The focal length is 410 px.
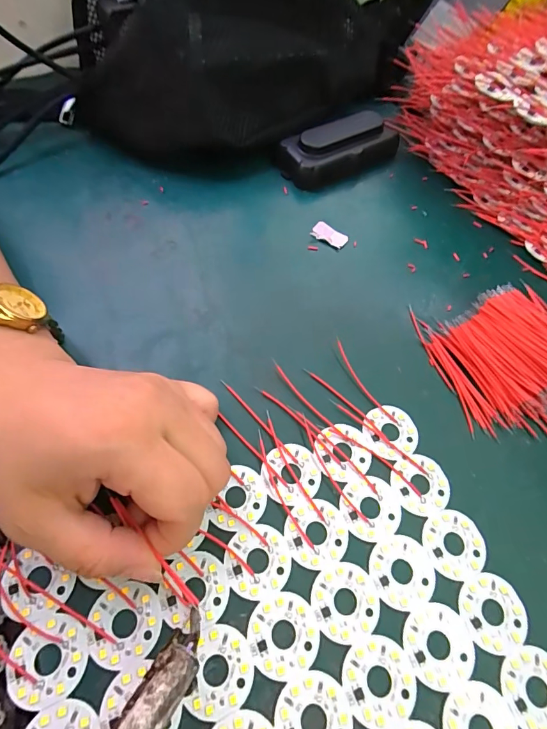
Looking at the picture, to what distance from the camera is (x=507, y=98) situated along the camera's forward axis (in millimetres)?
255

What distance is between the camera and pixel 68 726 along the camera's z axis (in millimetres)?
171

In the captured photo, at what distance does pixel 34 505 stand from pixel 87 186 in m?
0.25

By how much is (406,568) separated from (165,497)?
122 millimetres

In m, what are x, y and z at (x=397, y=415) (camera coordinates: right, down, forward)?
(0.072, 0.029, 0.240)

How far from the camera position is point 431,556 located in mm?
207

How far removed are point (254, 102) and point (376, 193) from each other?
4.70 inches

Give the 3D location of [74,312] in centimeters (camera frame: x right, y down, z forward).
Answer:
(-12.3, -3.3, 25.5)

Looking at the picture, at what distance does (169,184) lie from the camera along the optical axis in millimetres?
320

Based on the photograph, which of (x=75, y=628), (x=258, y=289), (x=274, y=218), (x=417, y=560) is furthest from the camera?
(x=274, y=218)

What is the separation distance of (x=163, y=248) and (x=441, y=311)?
200mm

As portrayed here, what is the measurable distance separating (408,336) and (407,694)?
18.2cm

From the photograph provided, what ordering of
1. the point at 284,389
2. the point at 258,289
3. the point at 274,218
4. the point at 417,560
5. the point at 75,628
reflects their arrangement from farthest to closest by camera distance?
the point at 274,218 > the point at 258,289 > the point at 284,389 > the point at 417,560 > the point at 75,628

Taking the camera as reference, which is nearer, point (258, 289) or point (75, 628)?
point (75, 628)

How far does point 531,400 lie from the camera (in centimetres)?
24.4

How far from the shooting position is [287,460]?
0.23 metres

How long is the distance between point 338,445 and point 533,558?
0.357 feet

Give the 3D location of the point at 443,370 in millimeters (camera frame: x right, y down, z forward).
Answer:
(107, 3, 257)

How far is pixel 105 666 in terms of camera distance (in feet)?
0.59

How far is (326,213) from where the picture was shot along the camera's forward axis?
1.031 ft

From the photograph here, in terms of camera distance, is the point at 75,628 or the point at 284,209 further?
the point at 284,209

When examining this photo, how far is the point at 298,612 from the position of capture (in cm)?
19.3

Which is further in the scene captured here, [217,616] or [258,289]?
[258,289]
